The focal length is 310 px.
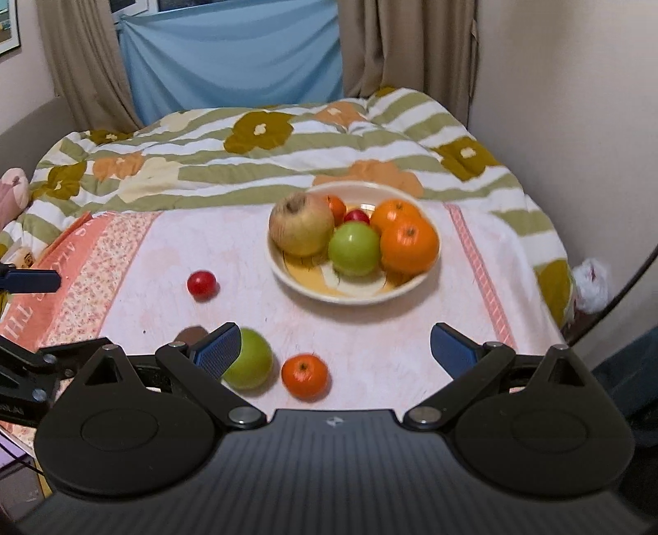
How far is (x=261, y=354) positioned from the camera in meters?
0.241

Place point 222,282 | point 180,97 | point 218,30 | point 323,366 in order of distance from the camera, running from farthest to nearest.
point 180,97, point 218,30, point 222,282, point 323,366

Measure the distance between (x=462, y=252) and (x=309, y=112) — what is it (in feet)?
3.475

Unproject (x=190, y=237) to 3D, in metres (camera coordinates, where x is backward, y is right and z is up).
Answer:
(-0.403, -0.203, 0.025)

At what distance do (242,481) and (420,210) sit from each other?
371 millimetres

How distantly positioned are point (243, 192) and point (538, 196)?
1.011 m

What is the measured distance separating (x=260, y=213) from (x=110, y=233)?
0.273m

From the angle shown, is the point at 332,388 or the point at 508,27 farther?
the point at 508,27

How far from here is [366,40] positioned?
3.387 feet

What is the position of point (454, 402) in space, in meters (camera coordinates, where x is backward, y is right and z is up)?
(-0.061, 0.028, -0.034)

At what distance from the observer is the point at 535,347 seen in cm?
25.2

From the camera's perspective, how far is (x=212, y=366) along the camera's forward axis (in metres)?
0.101

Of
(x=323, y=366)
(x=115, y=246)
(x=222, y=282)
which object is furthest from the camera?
(x=115, y=246)

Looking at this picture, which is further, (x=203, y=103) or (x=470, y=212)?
(x=203, y=103)

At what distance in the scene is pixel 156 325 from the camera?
0.985 ft

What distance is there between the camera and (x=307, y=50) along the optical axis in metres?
1.280

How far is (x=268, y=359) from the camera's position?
0.245 metres

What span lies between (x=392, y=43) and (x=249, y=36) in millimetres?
715

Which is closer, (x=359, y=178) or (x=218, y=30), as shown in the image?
(x=359, y=178)

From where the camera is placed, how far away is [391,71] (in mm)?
1111

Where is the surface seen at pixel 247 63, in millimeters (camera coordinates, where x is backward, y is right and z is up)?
(-1293, -434, 976)

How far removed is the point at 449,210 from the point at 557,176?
2.376 feet

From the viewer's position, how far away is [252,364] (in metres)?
0.234
